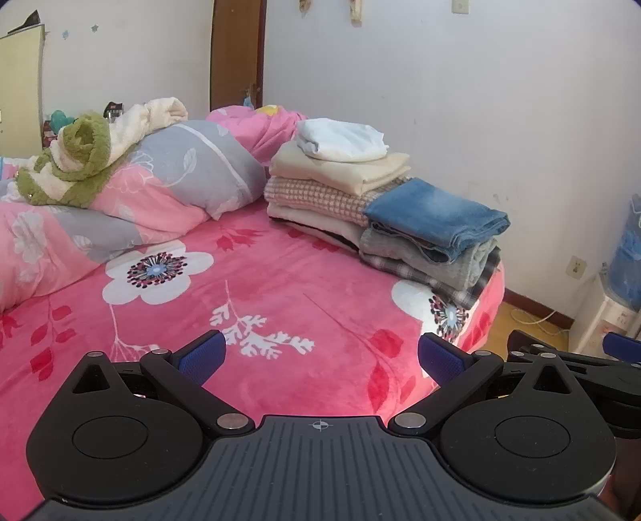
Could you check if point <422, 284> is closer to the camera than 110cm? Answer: Yes.
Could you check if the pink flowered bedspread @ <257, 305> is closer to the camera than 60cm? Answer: Yes.
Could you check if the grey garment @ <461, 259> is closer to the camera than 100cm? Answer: Yes.
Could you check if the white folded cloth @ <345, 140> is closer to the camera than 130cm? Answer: Yes.
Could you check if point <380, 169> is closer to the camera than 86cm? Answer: Yes.
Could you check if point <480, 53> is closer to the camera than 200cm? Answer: Yes.
